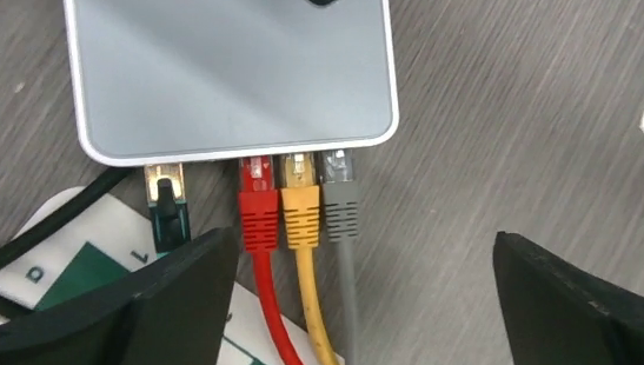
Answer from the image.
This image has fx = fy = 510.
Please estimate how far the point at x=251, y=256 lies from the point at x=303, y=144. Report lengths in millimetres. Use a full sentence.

The real-world distance between the point at x=251, y=256 and the point at x=303, y=144 is approximately 51 millimeters.

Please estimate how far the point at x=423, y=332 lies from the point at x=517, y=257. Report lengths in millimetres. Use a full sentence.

The real-world distance between the point at x=423, y=332 and the point at x=517, y=257 is approximately 97 millimeters.

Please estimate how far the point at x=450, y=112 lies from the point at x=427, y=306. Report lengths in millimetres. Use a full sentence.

The real-world distance between the point at x=450, y=112 and the point at x=427, y=306 is approximately 80 millimeters.

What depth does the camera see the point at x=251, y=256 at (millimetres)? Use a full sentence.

The point at x=251, y=256 has a depth from the camera of 194 millimeters.

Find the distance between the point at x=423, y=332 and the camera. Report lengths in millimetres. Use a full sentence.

The camera is separated from the point at x=423, y=332 by 203 millimeters.

